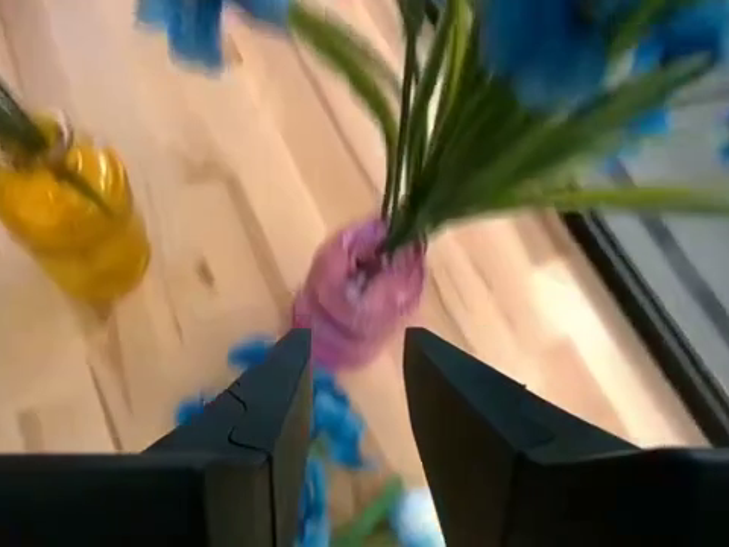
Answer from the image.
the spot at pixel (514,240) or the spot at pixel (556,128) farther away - The spot at pixel (514,240)
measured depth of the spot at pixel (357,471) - 29.8 cm
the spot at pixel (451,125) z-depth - 15.4 cm
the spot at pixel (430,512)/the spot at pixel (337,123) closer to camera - The spot at pixel (430,512)
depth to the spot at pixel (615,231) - 39.6 cm
